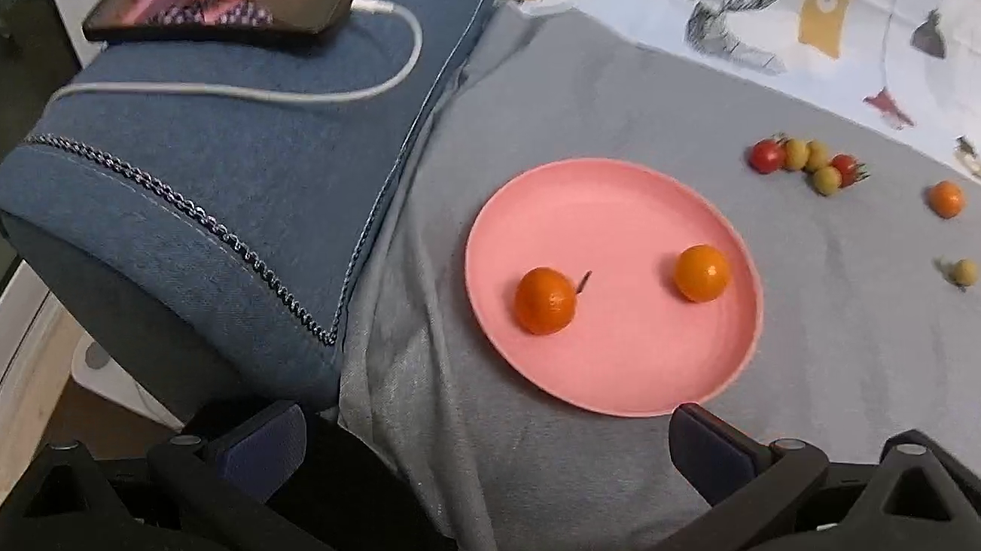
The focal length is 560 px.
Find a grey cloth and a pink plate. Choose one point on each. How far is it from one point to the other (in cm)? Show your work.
Grey cloth: at (872, 348), depth ≈ 35.5 cm
Pink plate: at (638, 351), depth ≈ 34.0 cm
Difference across the image ≈ 20.0 cm
Depth difference = 35.5 - 34.0 = 1.5 cm
Distance = sqrt(difference across the image^2 + depth difference^2) = sqrt(20.0^2 + 1.5^2) = 20.1 cm
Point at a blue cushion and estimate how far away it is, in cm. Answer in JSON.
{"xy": [240, 212], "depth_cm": 22.3}
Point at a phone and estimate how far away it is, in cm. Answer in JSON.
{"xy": [252, 1], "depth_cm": 25.8}
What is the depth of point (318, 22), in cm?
25.4
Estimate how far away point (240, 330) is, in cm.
21.8
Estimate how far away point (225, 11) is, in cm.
25.0
